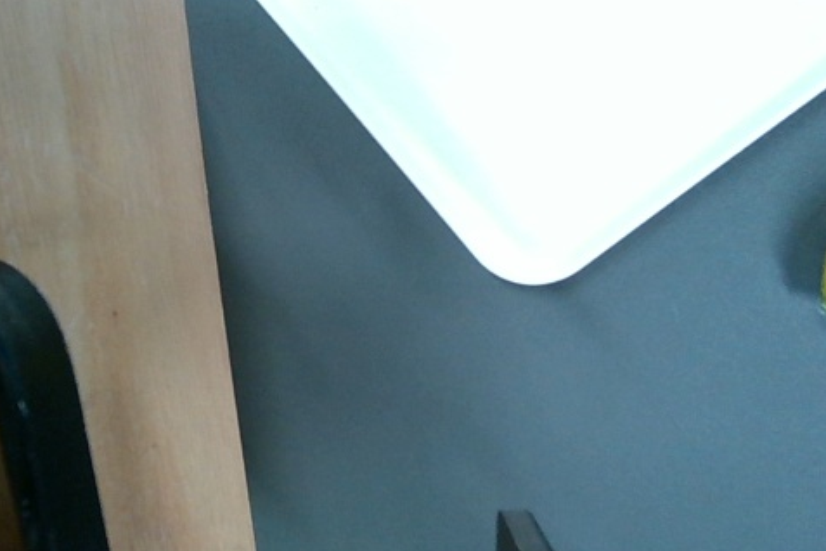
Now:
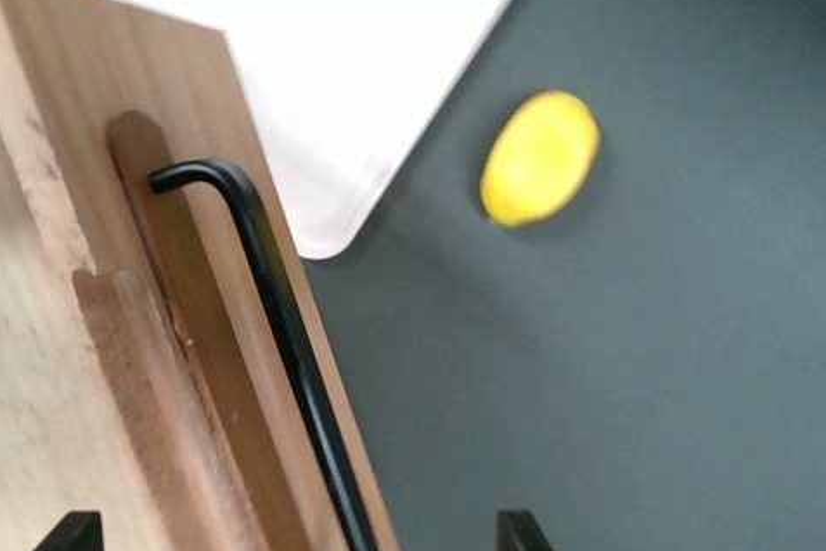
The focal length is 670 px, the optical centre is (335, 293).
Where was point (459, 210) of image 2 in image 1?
[757, 269]
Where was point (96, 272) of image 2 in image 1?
out of view
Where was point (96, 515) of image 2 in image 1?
on the gripper
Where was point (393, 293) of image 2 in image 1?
[609, 354]
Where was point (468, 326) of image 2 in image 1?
[706, 428]
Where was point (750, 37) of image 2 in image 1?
out of view
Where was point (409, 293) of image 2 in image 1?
[633, 360]
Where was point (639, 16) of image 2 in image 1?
out of view
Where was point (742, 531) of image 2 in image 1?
out of view
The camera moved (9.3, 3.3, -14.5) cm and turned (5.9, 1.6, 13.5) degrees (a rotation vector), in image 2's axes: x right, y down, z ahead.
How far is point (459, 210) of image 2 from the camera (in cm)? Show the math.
Match in image 1: (757, 269)
Lens distortion: small
With the camera's turn undone = (757, 269) rotated by (-5.9, -1.6, -13.5) degrees = (720, 244)
Parallax in x = 720 − 459 = 261 px
Pixels from centre = 720 − 335 = 385 px
Depth = (focal length × move right − pixels from centre × move ahead) ÷ parallax = (670 × 9.3 − 385 × (-14.5)) ÷ 261 = (6231 − (-5582.5)) ÷ 261 = 11813.5 ÷ 261 = 45.3 cm
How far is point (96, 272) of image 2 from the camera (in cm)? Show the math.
Match in image 1: out of view, so can't triangulate
Depth ≈ 17.3 cm
